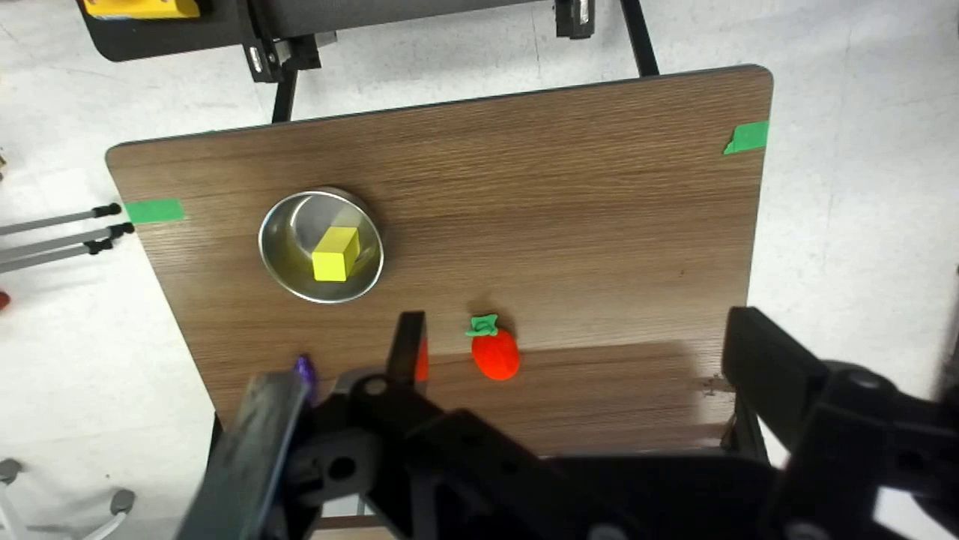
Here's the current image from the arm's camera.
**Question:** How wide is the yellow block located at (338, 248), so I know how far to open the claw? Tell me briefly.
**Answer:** 4.4 centimetres, roughly.

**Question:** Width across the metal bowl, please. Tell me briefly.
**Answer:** Around 11.6 centimetres, I'd say.

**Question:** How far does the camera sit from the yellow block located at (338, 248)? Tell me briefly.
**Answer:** Roughly 52.7 centimetres.

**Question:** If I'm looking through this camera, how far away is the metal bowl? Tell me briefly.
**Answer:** Looks like 55.9 centimetres.

